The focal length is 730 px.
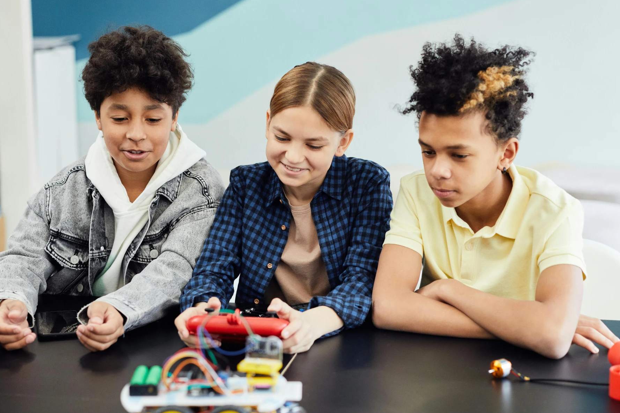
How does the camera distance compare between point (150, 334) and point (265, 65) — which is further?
point (265, 65)

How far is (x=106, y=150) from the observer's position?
170cm

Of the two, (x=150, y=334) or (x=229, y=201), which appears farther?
(x=229, y=201)

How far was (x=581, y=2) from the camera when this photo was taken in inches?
140

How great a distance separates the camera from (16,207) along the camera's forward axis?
3.68m

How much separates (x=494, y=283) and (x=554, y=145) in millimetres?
2367

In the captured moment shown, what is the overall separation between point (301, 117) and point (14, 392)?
76 cm

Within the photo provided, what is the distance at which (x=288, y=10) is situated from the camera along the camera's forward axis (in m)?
3.71

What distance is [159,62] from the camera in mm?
1594

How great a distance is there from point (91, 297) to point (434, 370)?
2.54 ft

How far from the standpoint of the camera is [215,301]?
47.5 inches

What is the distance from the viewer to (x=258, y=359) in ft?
3.12

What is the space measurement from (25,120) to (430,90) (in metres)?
2.74

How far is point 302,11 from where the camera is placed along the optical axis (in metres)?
3.71

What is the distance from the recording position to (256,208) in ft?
5.37

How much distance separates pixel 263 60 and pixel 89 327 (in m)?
2.73

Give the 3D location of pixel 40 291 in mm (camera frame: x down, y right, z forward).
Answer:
(188, -595, 1579)

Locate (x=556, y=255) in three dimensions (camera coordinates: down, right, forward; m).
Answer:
(0.09, 0.46, 1.38)

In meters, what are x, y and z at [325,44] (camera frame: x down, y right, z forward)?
(-0.83, 0.08, 3.73)

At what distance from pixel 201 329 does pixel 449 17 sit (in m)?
2.87

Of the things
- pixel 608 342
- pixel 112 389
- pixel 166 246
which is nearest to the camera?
pixel 112 389

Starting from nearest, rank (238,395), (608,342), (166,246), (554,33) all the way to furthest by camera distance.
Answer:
(238,395)
(608,342)
(166,246)
(554,33)

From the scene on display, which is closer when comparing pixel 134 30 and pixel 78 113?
pixel 134 30
